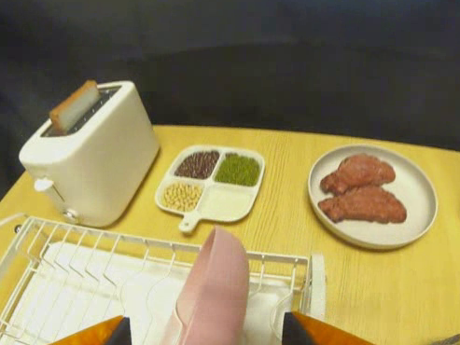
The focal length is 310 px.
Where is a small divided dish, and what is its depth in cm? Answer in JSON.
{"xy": [224, 200], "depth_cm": 46.1}
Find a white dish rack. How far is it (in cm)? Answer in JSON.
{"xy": [78, 275], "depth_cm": 39.1}
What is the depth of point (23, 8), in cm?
48.2
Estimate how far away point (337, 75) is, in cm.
50.3
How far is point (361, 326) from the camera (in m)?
0.29
